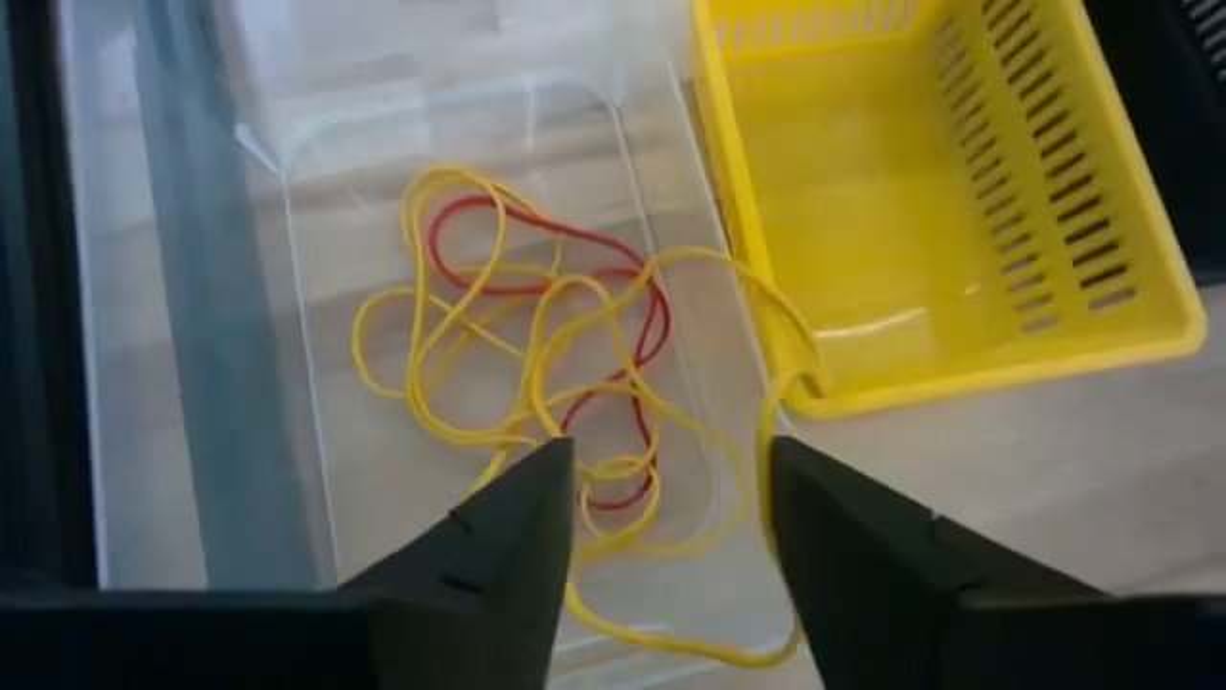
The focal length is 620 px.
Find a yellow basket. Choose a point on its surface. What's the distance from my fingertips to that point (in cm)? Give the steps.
Where the fingertips would meet: pixel (676, 459), depth ≈ 11.0 cm
Yellow basket: pixel (943, 207), depth ≈ 21.8 cm
Ahead = object depth − fingertip depth = 21.8 − 11.0 = 10.8 cm
Right of the fingertips ≈ 10.5 cm
Down from the fingertips ≈ -7.0 cm
Distance = √(ahead² + right² + down²) = √(10.8² + 10.5² + (-7.0)²) = 16.6 cm
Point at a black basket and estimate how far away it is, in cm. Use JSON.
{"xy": [1159, 35], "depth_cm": 24.3}
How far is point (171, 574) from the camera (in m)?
0.177
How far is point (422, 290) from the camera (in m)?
0.202
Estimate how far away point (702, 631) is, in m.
0.185
